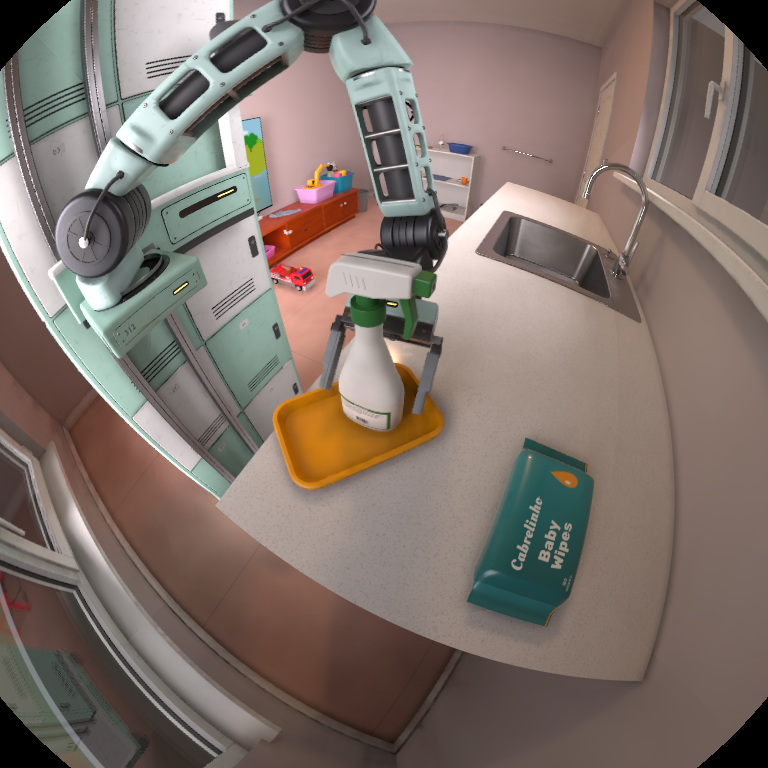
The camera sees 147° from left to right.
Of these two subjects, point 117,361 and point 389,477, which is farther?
point 117,361

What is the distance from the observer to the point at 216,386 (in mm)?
710

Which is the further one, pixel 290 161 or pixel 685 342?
pixel 290 161

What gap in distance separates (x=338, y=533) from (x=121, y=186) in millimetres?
476

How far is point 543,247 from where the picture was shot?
100.5 centimetres

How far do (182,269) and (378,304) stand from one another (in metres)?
0.284

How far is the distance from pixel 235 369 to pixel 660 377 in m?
1.094

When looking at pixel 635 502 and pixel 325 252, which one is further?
pixel 325 252

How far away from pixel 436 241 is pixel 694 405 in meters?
0.528

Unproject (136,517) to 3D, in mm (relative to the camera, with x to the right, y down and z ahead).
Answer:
(-1258, 678, 1040)

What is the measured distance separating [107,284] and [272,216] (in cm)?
259.4

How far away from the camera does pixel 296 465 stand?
0.344m

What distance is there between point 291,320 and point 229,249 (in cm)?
136.7

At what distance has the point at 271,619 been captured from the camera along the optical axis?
856 mm

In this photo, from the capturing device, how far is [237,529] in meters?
1.086

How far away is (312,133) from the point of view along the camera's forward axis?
7.488ft

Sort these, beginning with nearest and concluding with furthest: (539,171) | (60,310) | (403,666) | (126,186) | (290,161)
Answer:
(126,186), (60,310), (403,666), (290,161), (539,171)

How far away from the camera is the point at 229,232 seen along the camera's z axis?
581 mm

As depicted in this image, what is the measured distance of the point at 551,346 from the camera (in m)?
0.498

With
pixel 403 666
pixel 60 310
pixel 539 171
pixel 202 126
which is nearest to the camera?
pixel 202 126

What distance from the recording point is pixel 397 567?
279 mm

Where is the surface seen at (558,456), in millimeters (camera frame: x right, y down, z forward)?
(226, 94, 334)

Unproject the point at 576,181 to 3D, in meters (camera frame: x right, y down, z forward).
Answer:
(2.221, -2.336, 2.377)
